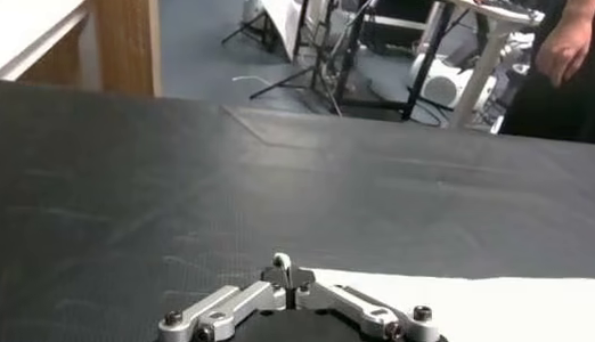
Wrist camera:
closer one? the cloth located at <499, 328> / pixel <389, 147>
the cloth located at <499, 328>
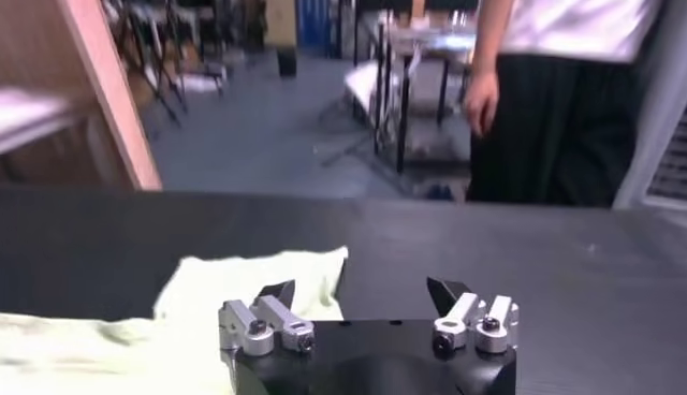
closer one? the shirt located at <236, 284> / pixel <482, 104>
the shirt located at <236, 284>
